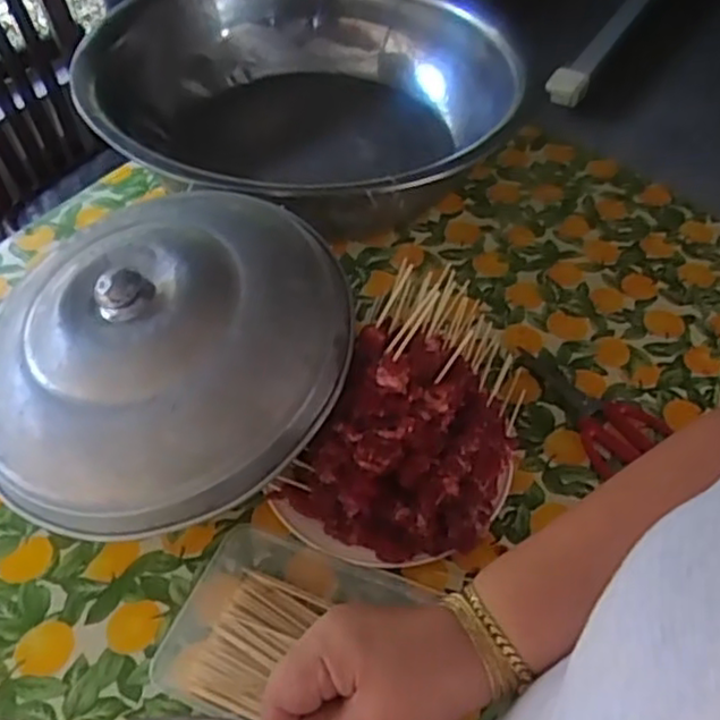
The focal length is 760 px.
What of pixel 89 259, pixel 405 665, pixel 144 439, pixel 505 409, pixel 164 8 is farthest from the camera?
pixel 164 8

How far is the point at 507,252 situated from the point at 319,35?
48.3cm

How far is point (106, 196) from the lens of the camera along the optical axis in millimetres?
1074

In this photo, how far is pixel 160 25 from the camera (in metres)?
1.146

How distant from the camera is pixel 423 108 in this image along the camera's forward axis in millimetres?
1214

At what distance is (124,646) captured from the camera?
66.6cm

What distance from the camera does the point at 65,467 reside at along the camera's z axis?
628 mm

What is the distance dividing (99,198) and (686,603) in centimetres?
99.7

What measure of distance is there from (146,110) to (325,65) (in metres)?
0.331

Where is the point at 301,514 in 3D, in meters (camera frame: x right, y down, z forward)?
(-0.056, 0.146, 0.725)

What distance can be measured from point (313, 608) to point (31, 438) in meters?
0.283

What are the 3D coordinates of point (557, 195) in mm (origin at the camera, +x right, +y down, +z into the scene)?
(297, -247, 1129)

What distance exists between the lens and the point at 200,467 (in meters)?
0.628

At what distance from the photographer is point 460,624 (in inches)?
15.94

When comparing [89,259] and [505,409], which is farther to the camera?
[505,409]

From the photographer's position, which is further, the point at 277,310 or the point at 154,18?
the point at 154,18

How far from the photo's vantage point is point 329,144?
1182 mm

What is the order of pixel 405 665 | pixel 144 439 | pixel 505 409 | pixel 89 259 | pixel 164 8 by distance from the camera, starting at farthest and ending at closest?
pixel 164 8 → pixel 505 409 → pixel 89 259 → pixel 144 439 → pixel 405 665

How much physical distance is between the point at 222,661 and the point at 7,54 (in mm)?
1357

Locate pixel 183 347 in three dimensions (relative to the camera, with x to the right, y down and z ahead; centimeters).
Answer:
(-14.5, -1.0, 62.9)

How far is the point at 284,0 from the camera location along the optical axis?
125.0 cm

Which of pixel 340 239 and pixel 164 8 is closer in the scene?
pixel 340 239

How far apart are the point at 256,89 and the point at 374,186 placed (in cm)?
50.3
